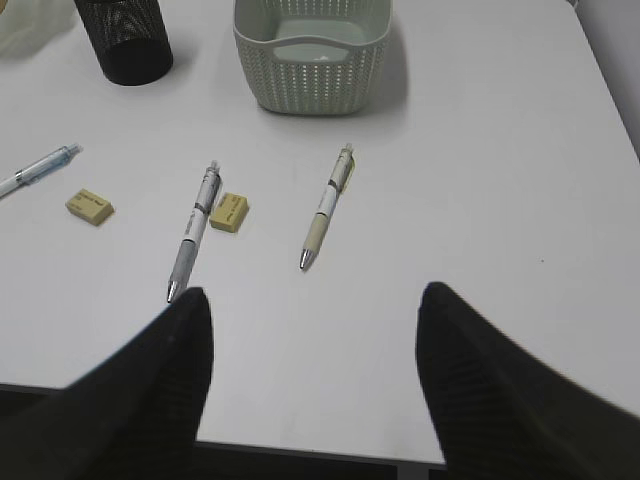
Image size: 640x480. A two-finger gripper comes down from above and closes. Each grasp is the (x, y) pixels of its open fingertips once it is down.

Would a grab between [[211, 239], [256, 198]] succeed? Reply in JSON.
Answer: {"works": true}

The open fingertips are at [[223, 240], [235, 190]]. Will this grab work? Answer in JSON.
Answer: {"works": true}

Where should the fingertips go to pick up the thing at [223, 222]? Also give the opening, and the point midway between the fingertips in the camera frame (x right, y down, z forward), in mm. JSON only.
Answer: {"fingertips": [[214, 240], [243, 190]], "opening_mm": 57, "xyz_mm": [-79, -6, 420]}

